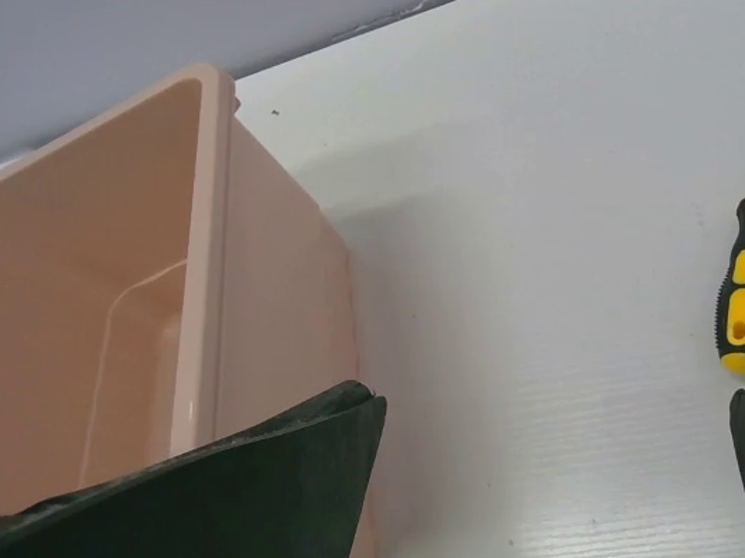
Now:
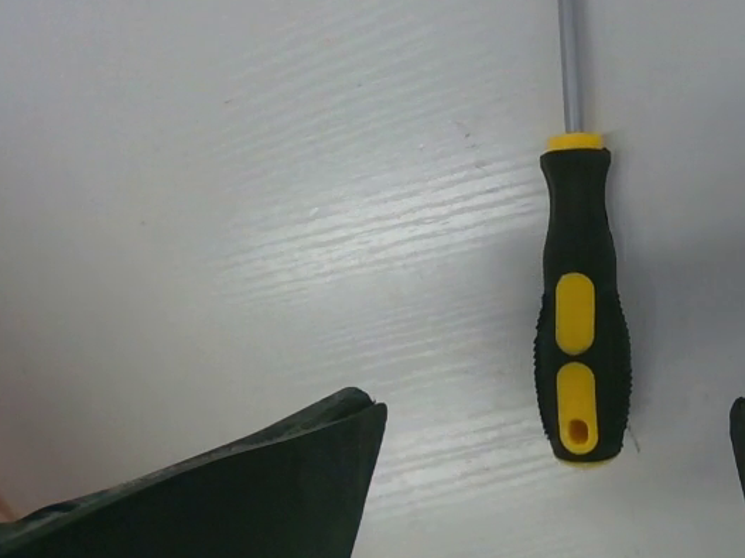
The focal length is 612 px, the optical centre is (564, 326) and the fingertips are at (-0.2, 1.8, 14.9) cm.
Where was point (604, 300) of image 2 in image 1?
out of view
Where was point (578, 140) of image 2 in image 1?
out of view
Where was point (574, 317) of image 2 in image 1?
out of view
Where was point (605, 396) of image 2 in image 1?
out of view
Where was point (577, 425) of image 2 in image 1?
[739, 326]
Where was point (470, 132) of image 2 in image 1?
[697, 207]
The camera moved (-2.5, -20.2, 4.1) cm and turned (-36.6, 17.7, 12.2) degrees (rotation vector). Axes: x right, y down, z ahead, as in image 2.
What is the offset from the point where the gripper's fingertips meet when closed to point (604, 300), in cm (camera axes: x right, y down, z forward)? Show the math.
Same point in image 1: out of view, so can't triangulate
Estimated depth ~ 18.2 cm
Right of the camera = (x - centre x) * depth / focal length = (604 - 564) * 18.2 / 612 = 1.2 cm
Down from the camera = (y - centre y) * depth / focal length = (300 - 326) * 18.2 / 612 = -0.8 cm
Offset = (right, down, depth) - fingertips = (1.2, -0.8, 18.2) - (-0.2, 1.8, 14.9) = (1.4, -2.6, 3.3) cm
Between the fingers? no
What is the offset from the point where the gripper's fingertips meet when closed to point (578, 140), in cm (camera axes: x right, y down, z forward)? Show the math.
Same point in image 1: out of view, so can't triangulate
Estimated depth ~ 18.2 cm
Right of the camera = (x - centre x) * depth / focal length = (578 - 564) * 18.2 / 612 = 0.4 cm
Down from the camera = (y - centre y) * depth / focal length = (140 - 326) * 18.2 / 612 = -5.5 cm
Offset = (right, down, depth) - fingertips = (0.4, -5.5, 18.2) - (-0.2, 1.8, 14.9) = (0.6, -7.3, 3.3) cm
Between the fingers? no
